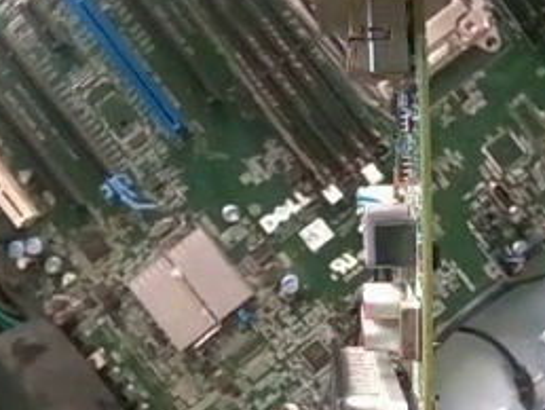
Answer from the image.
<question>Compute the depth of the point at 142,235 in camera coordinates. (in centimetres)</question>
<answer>40.4</answer>
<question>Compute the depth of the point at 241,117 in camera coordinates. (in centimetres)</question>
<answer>40.1</answer>
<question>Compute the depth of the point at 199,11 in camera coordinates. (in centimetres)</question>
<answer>39.9</answer>
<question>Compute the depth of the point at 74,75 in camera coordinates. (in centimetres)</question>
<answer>40.6</answer>
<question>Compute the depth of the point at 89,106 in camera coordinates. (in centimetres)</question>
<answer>40.5</answer>
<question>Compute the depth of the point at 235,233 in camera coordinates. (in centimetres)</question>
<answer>40.2</answer>
